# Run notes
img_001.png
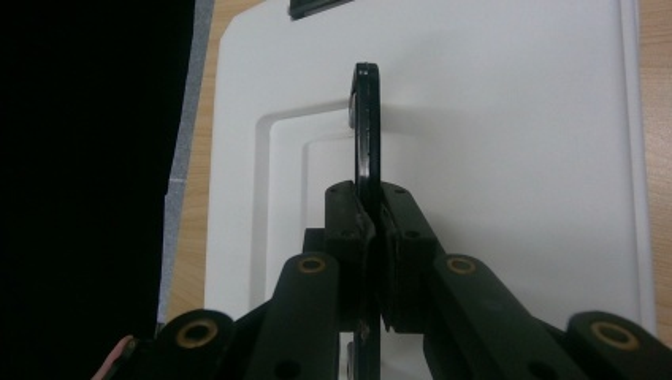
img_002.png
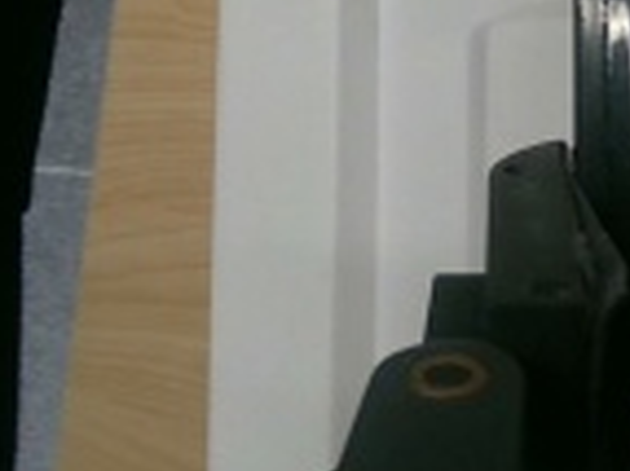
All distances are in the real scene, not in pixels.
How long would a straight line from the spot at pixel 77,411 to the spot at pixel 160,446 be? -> Just about 5.7 cm.
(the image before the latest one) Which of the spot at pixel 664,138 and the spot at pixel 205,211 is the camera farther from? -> The spot at pixel 205,211 is the more distant one.
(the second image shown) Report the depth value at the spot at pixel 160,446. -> Estimated at 42.5 cm.
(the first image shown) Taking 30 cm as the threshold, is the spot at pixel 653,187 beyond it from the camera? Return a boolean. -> false
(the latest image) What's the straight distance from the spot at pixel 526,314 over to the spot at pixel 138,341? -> Somewhere around 37.3 cm.
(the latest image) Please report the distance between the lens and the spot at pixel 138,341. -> About 43.7 cm from the camera.
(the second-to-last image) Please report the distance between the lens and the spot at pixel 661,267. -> Looks like 20.6 cm.
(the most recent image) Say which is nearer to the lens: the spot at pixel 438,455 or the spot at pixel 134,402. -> The spot at pixel 438,455.
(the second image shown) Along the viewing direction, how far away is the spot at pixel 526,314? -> Estimated at 7.6 cm.
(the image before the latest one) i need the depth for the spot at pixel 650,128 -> 21.2 cm or so.
